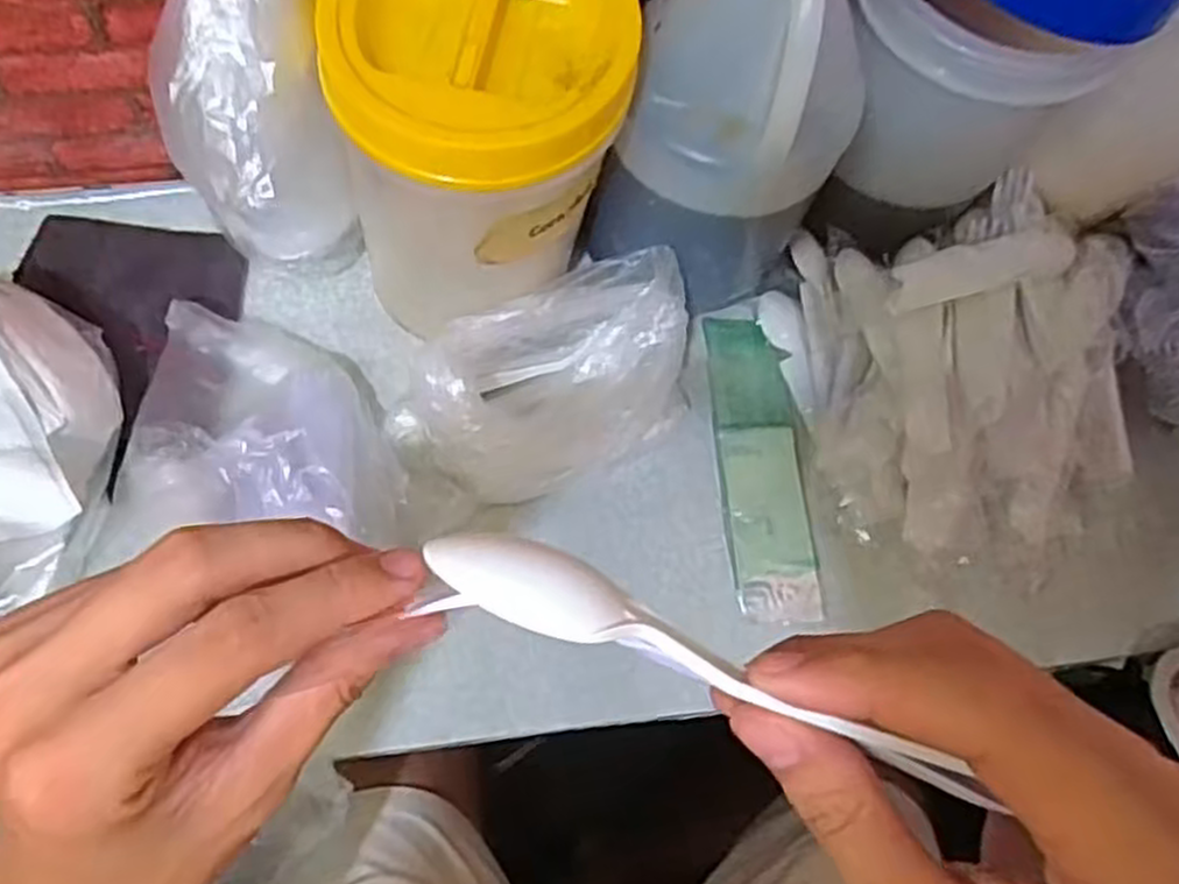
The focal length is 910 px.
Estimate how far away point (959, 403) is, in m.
0.56
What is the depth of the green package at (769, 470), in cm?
63.1
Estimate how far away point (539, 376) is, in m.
0.54
